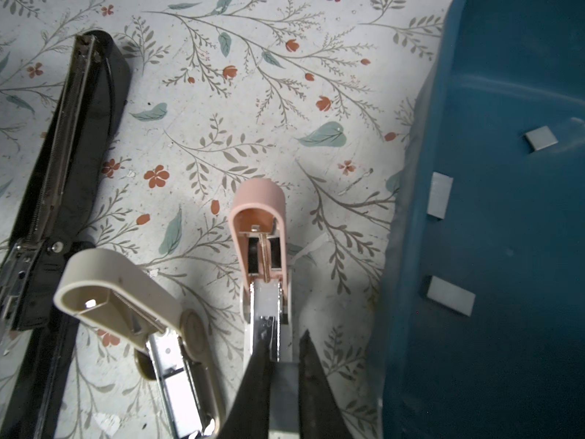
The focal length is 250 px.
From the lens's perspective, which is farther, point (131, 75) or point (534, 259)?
point (131, 75)

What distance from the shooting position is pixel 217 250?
0.158 m

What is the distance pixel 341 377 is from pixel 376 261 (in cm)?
6.5

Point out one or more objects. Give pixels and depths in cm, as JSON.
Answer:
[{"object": "grey staple strip", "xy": [284, 395], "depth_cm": 9.0}, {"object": "long black stapler", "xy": [76, 152], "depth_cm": 14.8}, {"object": "pink stapler", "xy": [259, 201], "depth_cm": 9.0}, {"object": "beige stapler", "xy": [119, 281], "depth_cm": 9.3}, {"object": "blue tray", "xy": [517, 361], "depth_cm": 13.9}, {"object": "counter", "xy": [251, 113], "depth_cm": 18.0}]

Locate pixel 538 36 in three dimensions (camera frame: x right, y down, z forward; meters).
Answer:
(0.145, -0.100, 0.146)

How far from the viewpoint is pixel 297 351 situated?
14.4cm

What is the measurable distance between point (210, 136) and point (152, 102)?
0.182 feet

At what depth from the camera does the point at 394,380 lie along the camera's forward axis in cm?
8.1

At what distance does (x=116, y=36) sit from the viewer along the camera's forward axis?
0.199m

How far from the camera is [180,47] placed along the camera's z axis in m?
0.195

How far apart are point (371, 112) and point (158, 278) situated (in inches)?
7.06

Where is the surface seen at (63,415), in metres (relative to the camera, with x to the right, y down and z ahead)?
(-0.131, 0.105, 0.139)

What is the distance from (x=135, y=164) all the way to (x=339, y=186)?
0.145 m

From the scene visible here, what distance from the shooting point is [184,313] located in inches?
5.16

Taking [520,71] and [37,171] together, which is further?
[520,71]

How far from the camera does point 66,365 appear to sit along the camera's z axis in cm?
14.4

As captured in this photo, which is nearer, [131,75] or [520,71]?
[520,71]

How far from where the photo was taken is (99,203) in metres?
0.167
